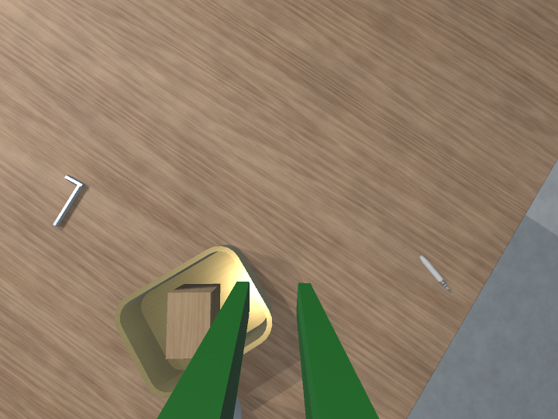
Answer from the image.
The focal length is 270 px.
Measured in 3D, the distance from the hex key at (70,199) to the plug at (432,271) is 44.2 cm.
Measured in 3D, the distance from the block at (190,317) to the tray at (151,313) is 7.8 cm.
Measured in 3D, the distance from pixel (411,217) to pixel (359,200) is 6.7 cm.
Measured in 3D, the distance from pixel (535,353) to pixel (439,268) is 117.6 cm.
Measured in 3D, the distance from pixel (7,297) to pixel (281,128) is 38.2 cm.
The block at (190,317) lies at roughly 26.7 cm from the camera.
